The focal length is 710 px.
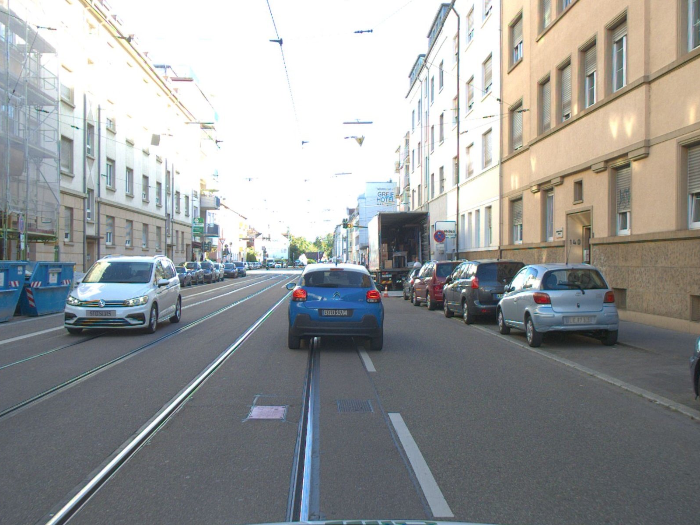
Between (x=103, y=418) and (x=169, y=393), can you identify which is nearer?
(x=103, y=418)

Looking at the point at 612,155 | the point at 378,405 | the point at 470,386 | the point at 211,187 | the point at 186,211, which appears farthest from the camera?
the point at 211,187

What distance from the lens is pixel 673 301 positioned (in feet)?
50.6

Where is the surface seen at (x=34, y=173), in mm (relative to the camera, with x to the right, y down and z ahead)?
(-11496, -3095, 25659)

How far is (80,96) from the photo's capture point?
118 ft

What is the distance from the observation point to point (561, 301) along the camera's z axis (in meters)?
13.1

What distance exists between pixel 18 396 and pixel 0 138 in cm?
1758

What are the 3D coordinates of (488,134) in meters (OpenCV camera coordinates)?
(6.48, -5.73, 33.18)

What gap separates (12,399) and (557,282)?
939cm

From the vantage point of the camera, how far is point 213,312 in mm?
21097

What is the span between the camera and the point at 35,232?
2612 cm

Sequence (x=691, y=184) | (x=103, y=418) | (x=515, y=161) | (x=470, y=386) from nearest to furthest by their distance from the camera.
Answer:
(x=103, y=418)
(x=470, y=386)
(x=691, y=184)
(x=515, y=161)

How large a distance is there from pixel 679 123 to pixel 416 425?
11484 millimetres

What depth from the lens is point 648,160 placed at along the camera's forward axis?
54.6 ft

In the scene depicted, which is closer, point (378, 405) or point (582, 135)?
point (378, 405)

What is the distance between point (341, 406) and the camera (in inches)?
295

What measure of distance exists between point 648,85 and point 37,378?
1423 cm

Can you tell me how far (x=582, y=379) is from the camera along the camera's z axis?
948 cm

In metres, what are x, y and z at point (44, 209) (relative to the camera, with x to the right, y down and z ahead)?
(-11.61, -1.93, 26.76)

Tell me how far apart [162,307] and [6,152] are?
37.0 ft

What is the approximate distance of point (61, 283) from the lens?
2215cm

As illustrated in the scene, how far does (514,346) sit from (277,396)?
21.6 feet
